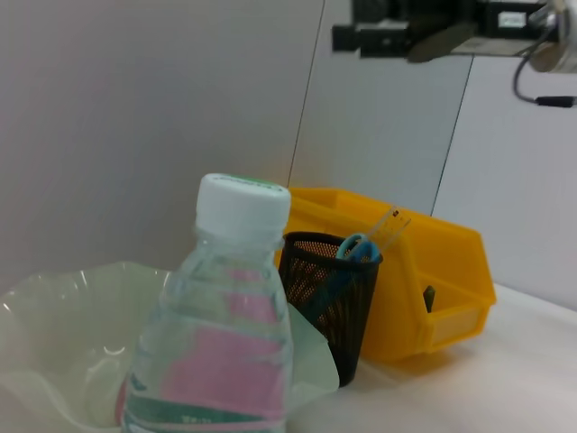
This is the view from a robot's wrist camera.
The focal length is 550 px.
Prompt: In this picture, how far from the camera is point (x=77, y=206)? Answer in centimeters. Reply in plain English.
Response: From the viewpoint of this photo, point (x=77, y=206) is 42.3 centimeters away.

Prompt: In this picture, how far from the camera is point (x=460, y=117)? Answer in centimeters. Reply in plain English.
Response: From the viewpoint of this photo, point (x=460, y=117) is 89.7 centimeters away.

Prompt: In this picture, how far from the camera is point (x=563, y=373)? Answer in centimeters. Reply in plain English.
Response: From the viewpoint of this photo, point (x=563, y=373) is 56.7 centimeters away.

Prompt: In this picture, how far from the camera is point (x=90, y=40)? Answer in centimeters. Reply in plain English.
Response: From the viewpoint of this photo, point (x=90, y=40) is 39.5 centimeters away.

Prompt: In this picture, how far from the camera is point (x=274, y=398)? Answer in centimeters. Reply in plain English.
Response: From the viewpoint of this photo, point (x=274, y=398) is 18.9 centimeters away.

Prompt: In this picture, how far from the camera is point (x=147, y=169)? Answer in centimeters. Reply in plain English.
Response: From the viewpoint of this photo, point (x=147, y=169) is 46.2 centimeters away.

